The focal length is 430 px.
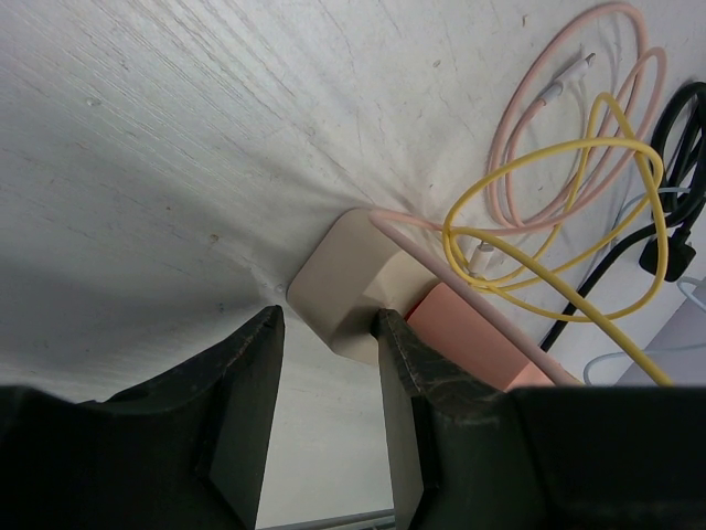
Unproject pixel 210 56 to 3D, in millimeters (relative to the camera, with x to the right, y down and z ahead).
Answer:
(-32, -51, 102)

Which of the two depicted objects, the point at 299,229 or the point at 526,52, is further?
the point at 526,52

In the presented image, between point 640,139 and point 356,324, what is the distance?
0.232m

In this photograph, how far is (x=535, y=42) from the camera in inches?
6.57

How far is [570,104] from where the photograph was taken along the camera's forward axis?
0.671 ft

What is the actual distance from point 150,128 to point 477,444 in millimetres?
98

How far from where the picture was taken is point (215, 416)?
0.075 metres

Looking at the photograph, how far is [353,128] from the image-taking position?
0.452ft

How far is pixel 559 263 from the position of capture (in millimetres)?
297

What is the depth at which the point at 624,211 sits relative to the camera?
1.051ft

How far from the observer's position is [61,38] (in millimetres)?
85

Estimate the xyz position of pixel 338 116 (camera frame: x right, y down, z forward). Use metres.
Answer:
(-0.002, -0.047, 0.132)

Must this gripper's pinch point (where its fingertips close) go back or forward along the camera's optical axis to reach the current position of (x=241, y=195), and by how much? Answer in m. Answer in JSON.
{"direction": "back", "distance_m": 0.023}

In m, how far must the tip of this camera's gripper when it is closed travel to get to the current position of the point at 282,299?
0.020

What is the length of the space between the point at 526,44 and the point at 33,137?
166 millimetres

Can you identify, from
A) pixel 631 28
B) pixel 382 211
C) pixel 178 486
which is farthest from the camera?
pixel 631 28

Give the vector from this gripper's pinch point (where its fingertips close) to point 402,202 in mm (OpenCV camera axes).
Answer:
(28, -43, 20)

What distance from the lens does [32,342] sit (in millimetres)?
113

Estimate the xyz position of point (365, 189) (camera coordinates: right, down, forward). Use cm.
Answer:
(0.7, -2.8, 15.5)

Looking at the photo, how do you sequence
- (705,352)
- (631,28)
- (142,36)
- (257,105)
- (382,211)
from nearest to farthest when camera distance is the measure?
(142,36) < (257,105) < (382,211) < (631,28) < (705,352)

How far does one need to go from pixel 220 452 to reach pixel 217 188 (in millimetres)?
72

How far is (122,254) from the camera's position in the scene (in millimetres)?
115

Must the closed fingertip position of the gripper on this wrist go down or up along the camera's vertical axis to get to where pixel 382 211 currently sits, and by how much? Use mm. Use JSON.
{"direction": "up", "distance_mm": 38}

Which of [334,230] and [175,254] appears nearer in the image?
[175,254]

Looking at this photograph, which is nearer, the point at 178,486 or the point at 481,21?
the point at 178,486

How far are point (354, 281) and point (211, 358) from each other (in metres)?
0.060

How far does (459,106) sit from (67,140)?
0.127 m
